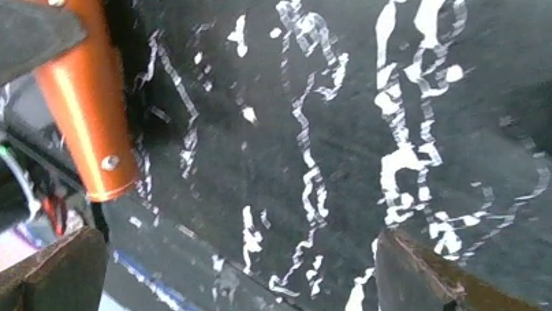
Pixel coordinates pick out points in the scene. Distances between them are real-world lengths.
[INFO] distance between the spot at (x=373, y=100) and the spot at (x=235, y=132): 80 mm
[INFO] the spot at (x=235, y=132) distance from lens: 267 mm
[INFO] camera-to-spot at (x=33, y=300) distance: 103 mm
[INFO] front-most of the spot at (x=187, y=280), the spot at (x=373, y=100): The spot at (x=373, y=100)
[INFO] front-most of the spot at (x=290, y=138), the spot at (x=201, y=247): The spot at (x=290, y=138)
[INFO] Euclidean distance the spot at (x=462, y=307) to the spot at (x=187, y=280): 297 mm
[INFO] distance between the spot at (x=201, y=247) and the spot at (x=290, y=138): 122 mm
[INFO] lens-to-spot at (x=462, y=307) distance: 89 mm
